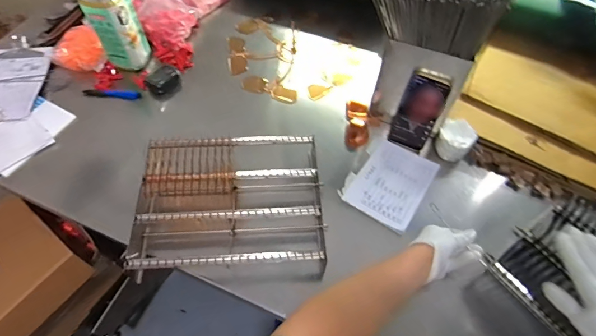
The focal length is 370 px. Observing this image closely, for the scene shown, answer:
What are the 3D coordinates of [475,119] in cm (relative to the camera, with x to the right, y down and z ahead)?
(38.3, -10.5, 80.3)

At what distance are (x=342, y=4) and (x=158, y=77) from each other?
467mm

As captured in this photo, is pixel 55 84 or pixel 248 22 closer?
pixel 55 84

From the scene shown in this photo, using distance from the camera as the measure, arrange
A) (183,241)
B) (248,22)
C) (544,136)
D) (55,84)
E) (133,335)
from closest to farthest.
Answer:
1. (183,241)
2. (544,136)
3. (55,84)
4. (248,22)
5. (133,335)

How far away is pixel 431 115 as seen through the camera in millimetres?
712

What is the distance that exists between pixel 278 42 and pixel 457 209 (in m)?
0.574

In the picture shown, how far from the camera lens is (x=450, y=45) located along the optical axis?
24.25 inches

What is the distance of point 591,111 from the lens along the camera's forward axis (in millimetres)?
804

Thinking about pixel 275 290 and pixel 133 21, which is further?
pixel 133 21

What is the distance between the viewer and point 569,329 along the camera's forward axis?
0.517 meters

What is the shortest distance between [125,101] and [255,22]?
386 mm

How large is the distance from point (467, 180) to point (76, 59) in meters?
0.890

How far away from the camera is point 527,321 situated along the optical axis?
0.608 metres

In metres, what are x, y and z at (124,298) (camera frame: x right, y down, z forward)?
(-0.613, 0.459, 1.311)

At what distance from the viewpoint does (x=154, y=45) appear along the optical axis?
0.888 m

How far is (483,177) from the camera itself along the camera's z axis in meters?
0.739

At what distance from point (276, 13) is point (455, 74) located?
569 millimetres

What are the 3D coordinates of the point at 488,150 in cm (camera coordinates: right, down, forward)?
(39.1, -3.5, 76.0)

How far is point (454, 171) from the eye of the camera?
0.752 m

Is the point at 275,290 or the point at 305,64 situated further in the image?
the point at 305,64

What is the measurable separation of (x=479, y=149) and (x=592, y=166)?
216 millimetres

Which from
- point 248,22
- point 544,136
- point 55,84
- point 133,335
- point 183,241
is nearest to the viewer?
point 183,241

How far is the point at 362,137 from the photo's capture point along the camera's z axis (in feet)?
2.725
